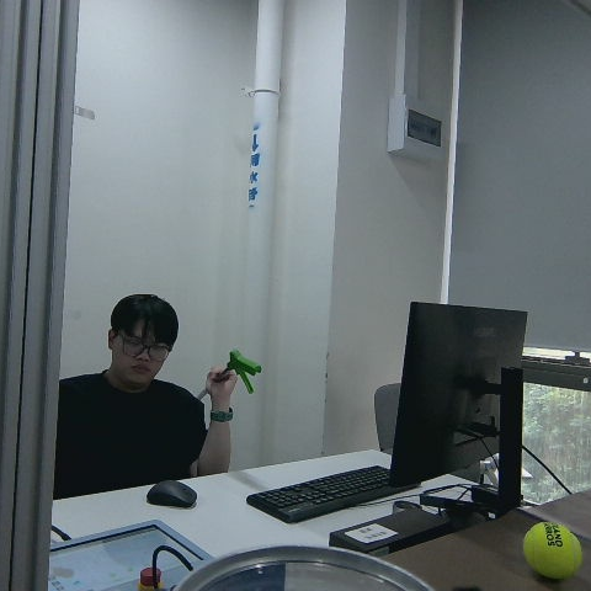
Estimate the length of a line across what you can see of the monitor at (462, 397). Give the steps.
Real size ≈ 32.6 cm
Opposite edges: (455, 472), (471, 307)
Size in the image = √((471 - 455)² + (472 - 307)²) = 166 px
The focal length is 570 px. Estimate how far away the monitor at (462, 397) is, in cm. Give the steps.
Depth = focal length · real size / size in the image = 570 · 32.6 / 166 = 111.9 cm
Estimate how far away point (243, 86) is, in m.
2.94
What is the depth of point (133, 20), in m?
2.59
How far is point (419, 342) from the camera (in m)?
0.98
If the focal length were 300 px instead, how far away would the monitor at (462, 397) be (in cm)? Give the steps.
Depth = focal length · real size / size in the image = 300 · 32.6 / 166 = 58.9 cm
